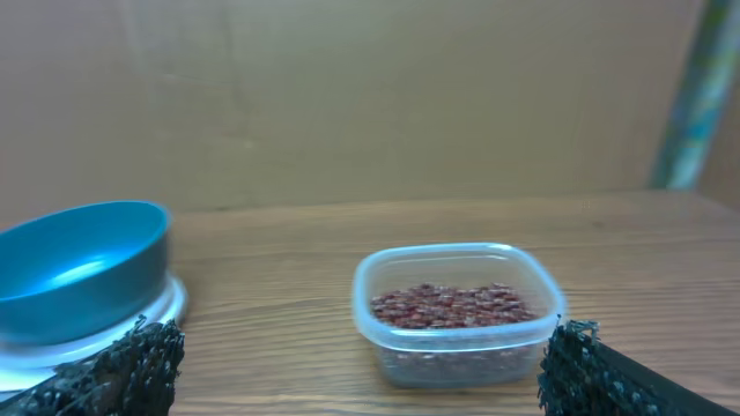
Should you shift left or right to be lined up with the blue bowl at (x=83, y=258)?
Left.
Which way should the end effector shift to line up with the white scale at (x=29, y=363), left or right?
Easy: left.
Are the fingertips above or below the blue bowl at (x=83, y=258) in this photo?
The fingertips appear below the blue bowl at (x=83, y=258) in the photo.
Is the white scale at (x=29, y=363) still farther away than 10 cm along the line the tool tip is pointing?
Yes.
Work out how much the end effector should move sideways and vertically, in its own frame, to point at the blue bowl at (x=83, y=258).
The in-plane displacement from the gripper axis to the blue bowl at (x=83, y=258) amounts to 30.5 cm to the left and 14.5 cm down.
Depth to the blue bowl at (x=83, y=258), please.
Estimated at 39.9 cm.
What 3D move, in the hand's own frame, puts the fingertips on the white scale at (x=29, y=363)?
Move the gripper 27.2 cm to the left, 16.8 cm down and 14.6 cm forward.
